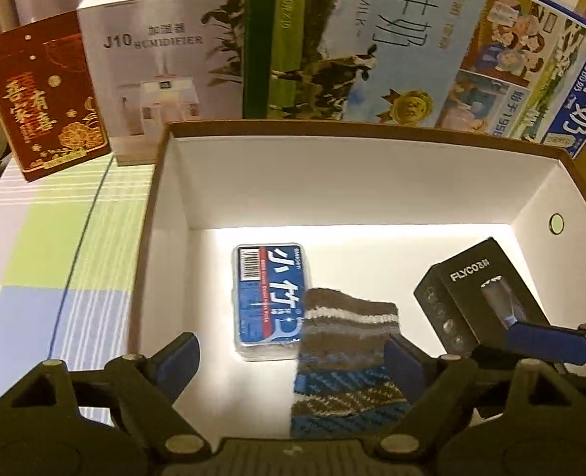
**Which has the larger depth value, the white box at pixel 351,183 or the striped sock at pixel 344,356?**
the white box

**From where the camera is, is point 174,117 the more distant one compared to point 441,325? True or false?**
true

**How far back from the lens is point 563,35? Roughly is fine.**
about 28 centimetres

**How much further away from here is point 510,247 than point 319,388? Roughly is fine.**
about 12 centimetres

**Q: distance between the white box at pixel 351,183 and the striped sock at pixel 344,356? Roughly is fine.**
about 13 centimetres

